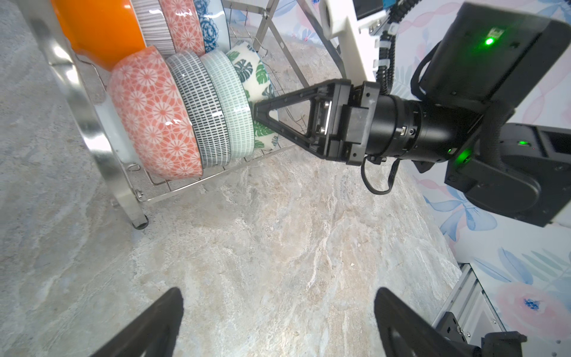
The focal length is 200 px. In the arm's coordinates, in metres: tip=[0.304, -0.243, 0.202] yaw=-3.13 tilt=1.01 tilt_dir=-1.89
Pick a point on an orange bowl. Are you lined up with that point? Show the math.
Orange bowl: pixel (100, 25)
Where the gripper would land if lowered straight down: (207, 293)
Offset right in the image: about -0.140 m
Offset up in the image: about 0.195 m
Image right, in the arm's axes = (cos(yaw), sin(yaw)) = (cos(-3.13), sin(-3.13)) = (-1.000, -0.012)
Image up, in the arm's axes = (-sin(yaw), cos(yaw)) = (0.012, -1.000)
Move = offset right * image right + offset up * image up = -0.140 * (-1.000, -0.012) + 0.195 * (0.012, -1.000) = (0.142, -0.193) m
New position = tip + move = (0.304, -0.243) + (0.142, -0.193) = (0.446, -0.436) m
Length of the move = sqrt(0.142^2 + (-0.193)^2) = 0.240 m
Lined up (within 0.02 m)? 0.240 >= 0.02, so no
